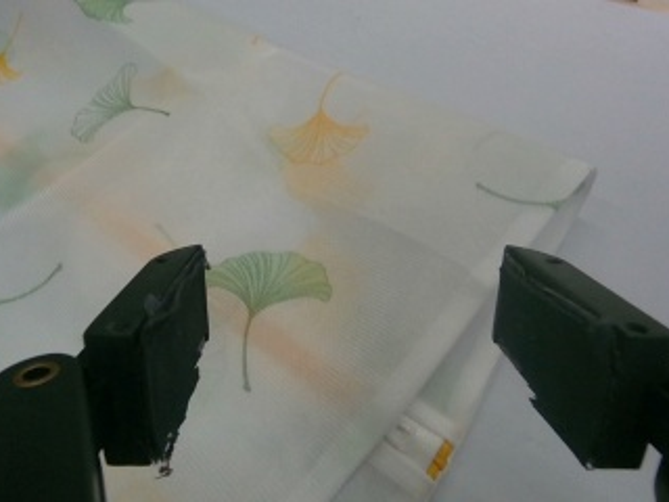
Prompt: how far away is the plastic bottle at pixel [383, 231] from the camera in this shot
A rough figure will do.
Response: Not in the image.

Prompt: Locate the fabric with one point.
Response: [185, 189]

